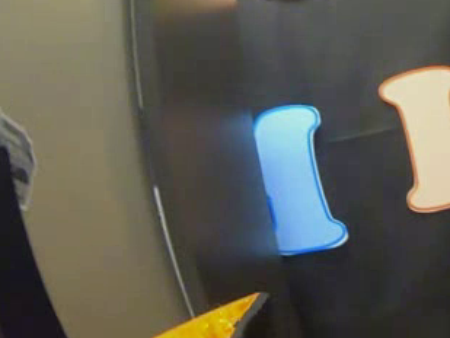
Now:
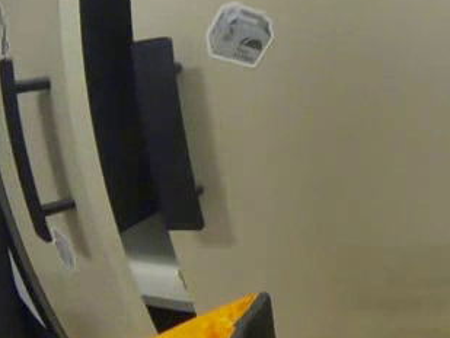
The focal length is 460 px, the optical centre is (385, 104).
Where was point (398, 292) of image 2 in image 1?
out of view
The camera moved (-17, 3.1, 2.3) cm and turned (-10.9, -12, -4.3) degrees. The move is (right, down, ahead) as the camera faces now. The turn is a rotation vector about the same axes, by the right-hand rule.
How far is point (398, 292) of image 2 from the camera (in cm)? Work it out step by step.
Same point in image 1: out of view, so can't triangulate
Depth by eye ≈ 30.8 cm
